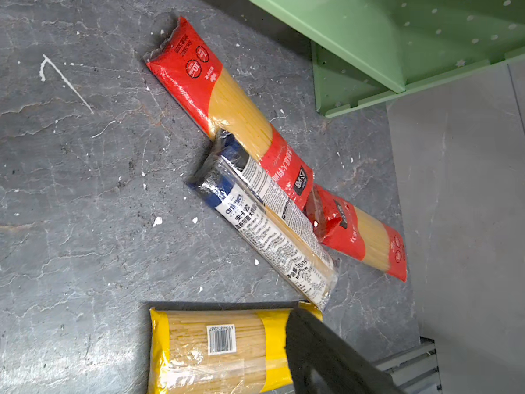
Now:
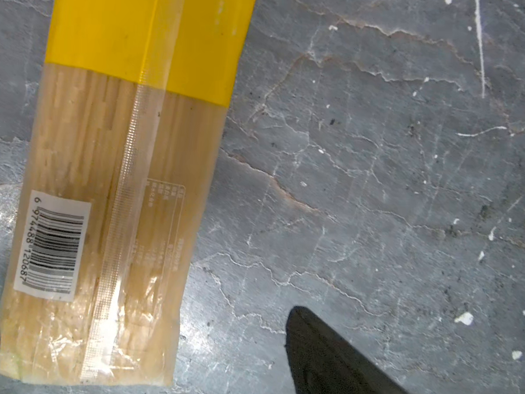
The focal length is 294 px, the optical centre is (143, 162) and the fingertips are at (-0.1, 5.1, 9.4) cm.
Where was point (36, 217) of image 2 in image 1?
out of view
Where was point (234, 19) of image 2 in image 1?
out of view
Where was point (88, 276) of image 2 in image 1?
out of view
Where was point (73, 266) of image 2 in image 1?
out of view
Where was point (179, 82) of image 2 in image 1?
out of view
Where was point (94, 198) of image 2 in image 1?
out of view
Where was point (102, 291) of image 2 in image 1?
out of view
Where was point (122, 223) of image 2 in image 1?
out of view
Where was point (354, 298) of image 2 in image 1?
[89, 254]
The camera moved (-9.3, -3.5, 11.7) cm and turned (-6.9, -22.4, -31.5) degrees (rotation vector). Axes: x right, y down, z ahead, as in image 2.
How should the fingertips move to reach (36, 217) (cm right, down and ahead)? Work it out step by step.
In image 1: out of view, so can't triangulate
Depth ≈ 11.6 cm
Right of the camera ≈ -4.2 cm
Down from the camera ≈ 2.0 cm
From the fingertips = (right, down, depth) - fingertips = (-4.2, 2.0, 11.6) - (-0.1, 5.1, 9.4) = (-4.1, -3.1, 2.2) cm
Between the fingers? no
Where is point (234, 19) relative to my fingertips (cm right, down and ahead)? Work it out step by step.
In image 1: out of view, so can't triangulate
Depth ≈ 11.7 cm
Right of the camera ≈ 3.6 cm
Down from the camera ≈ -5.3 cm
From the fingertips = (right, down, depth) - fingertips = (3.6, -5.3, 11.7) - (-0.1, 5.1, 9.4) = (3.7, -10.4, 2.3) cm
Between the fingers? no
